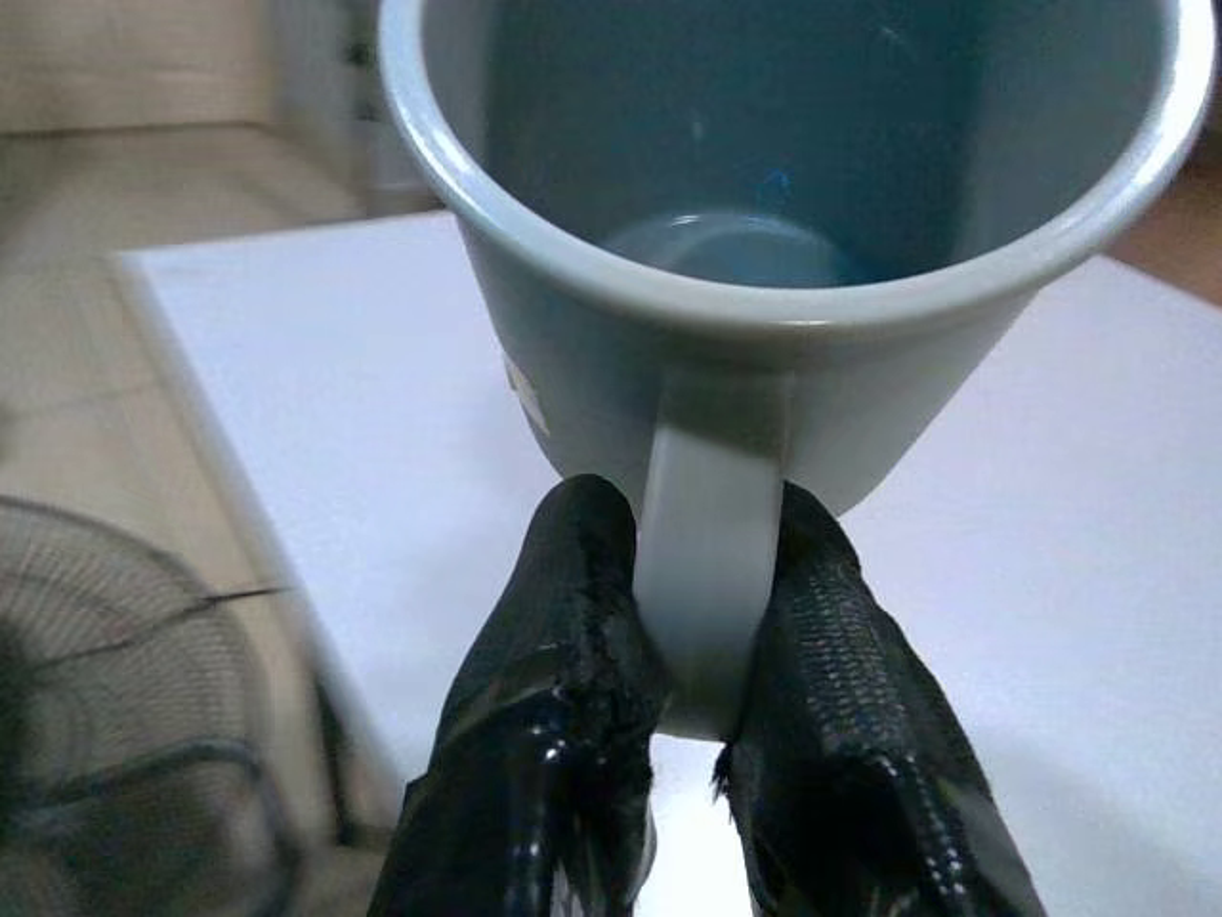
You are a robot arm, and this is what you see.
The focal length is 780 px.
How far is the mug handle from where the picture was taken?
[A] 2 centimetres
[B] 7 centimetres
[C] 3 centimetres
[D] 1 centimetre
B
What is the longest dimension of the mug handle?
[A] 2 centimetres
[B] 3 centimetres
B
